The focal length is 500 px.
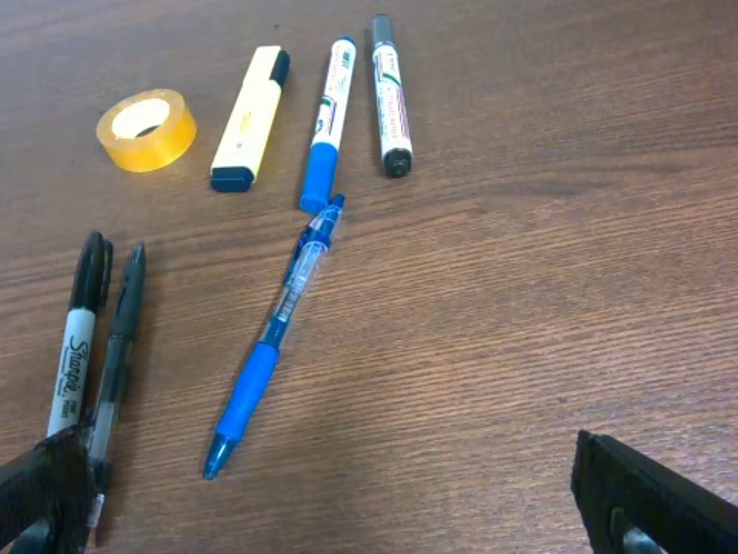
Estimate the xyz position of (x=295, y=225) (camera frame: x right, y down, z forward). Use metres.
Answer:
(-0.038, -0.027, 0.257)

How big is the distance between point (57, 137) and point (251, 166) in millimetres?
160

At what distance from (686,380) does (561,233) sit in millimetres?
79

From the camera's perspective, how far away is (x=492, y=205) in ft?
0.819

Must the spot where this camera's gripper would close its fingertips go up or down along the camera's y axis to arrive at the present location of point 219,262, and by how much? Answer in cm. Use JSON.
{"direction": "up", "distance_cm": 4.2}

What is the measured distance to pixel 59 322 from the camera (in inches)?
9.40

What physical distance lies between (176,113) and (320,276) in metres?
0.146

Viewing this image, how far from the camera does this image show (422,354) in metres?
0.210

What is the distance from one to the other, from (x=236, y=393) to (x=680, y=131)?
25.3 cm

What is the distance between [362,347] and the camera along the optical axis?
0.215 meters

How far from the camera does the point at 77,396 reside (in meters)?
0.207

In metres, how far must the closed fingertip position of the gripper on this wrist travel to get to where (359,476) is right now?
0.100

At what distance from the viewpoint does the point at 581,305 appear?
21.5 cm

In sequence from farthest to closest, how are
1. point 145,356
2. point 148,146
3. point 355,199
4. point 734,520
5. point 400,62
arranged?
point 400,62 > point 148,146 > point 355,199 > point 145,356 > point 734,520

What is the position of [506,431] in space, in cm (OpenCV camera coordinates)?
(5.1, 5.8, 19.0)

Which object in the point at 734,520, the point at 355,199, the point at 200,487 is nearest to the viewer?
the point at 734,520

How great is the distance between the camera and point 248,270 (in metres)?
0.244

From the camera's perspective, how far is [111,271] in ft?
0.829

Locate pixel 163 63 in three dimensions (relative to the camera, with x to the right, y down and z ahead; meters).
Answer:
(-0.152, -0.157, 0.357)

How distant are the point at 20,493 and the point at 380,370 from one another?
5.87 inches

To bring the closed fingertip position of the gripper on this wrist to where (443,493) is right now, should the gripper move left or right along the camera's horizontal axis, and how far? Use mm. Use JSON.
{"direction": "right", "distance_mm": 33}

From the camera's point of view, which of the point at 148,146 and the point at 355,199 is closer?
the point at 355,199

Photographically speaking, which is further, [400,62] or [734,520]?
[400,62]

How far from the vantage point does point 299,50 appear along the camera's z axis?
344 mm

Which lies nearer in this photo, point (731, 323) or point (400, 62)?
point (731, 323)

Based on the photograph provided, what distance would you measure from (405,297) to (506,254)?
2.01 inches

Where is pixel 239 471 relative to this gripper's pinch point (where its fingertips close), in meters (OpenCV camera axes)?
(-0.044, 0.041, 0.096)
